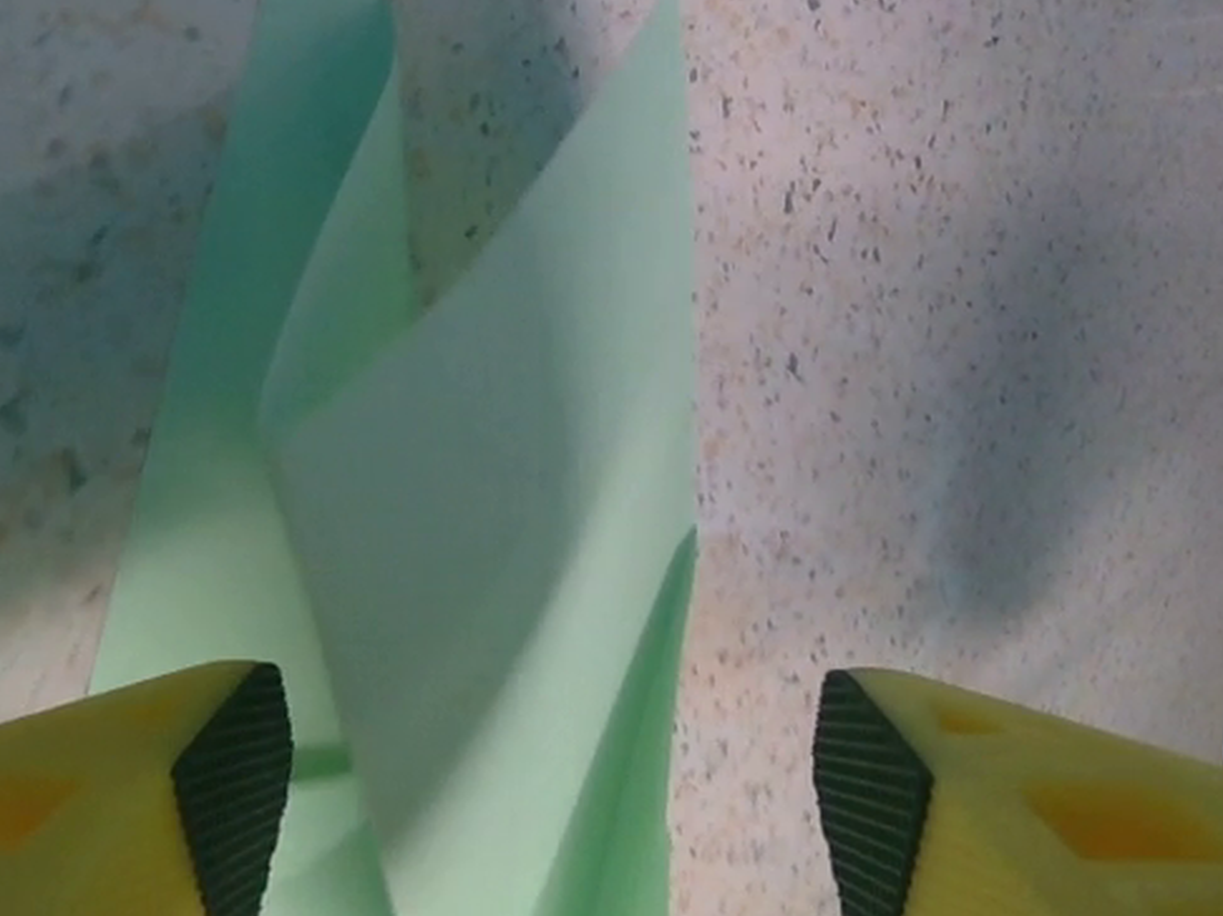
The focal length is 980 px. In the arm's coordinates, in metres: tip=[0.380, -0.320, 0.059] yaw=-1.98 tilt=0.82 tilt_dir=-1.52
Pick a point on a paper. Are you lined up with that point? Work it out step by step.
Paper: at (429, 514)
Going straight down, the gripper lands at: (313, 581)
Gap right in the image ≈ 0.017 m
Gap up in the image ≈ 0.005 m
Image right, in the arm's axes = (cos(yaw), sin(yaw)) = (cos(-1.98), sin(-1.98)) = (-0.398, -0.917)
Image up, in the arm's axes = (-sin(yaw), cos(yaw)) = (0.917, -0.398)
Move = gap right * image right + gap up * image up = 0.017 * (-0.398, -0.917) + 0.005 * (0.917, -0.398) = (-0.002, -0.018) m
Target = tip + move = (0.380, -0.320) + (-0.002, -0.018) = (0.378, -0.338) m
Distance to move = sqrt((-0.002)^2 + (-0.018)^2) = 0.018 m
Lined up (within 0.02 m)? 0.018 < 0.02, so yes
